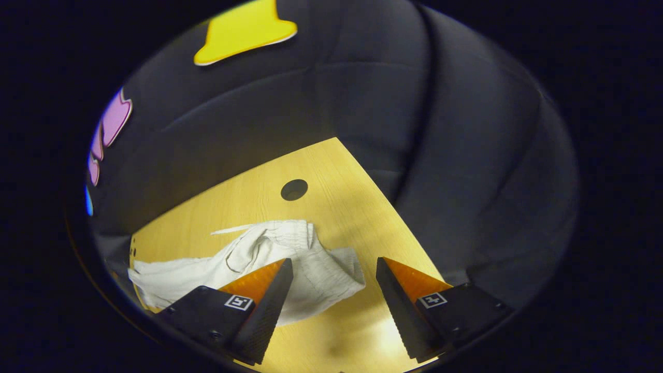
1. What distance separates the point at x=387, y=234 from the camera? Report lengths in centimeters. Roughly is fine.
22
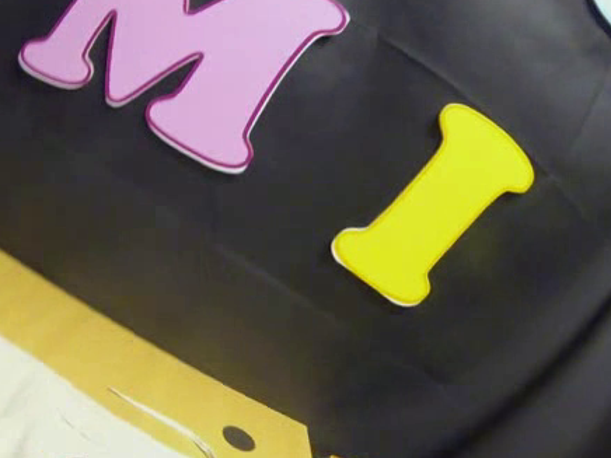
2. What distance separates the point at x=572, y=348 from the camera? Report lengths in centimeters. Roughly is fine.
65
